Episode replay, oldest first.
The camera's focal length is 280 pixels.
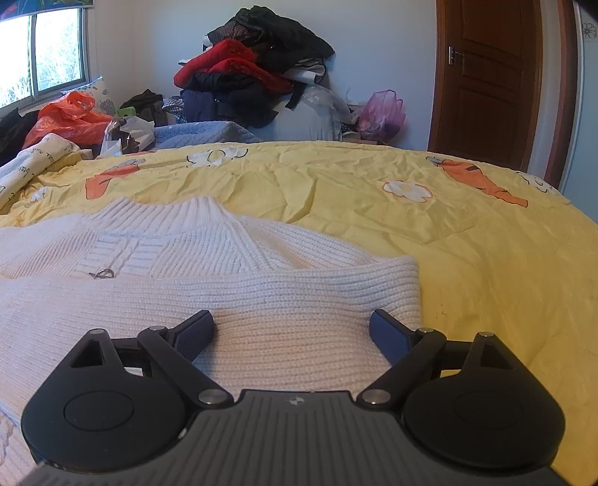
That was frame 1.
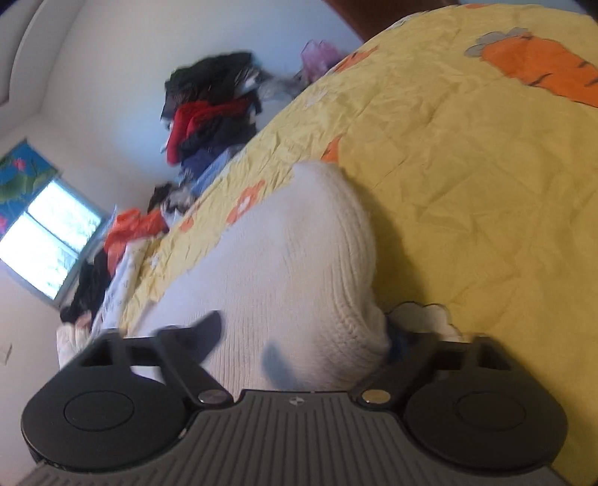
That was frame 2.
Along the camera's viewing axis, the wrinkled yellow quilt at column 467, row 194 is 141 millimeters out.
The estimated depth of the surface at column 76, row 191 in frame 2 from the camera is 2131 millimeters.
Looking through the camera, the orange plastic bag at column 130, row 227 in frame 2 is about 1048 millimeters away.
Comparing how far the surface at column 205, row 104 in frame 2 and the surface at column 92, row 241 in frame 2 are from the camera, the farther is the surface at column 92, row 241 in frame 2.
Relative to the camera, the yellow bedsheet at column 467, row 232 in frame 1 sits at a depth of 222 millimeters.
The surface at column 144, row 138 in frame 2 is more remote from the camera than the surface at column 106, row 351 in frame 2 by 2248 millimeters.
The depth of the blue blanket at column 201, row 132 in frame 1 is 595 millimeters.
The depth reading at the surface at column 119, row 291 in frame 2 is 705 millimeters.
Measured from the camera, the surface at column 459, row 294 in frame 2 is 118 millimeters away.
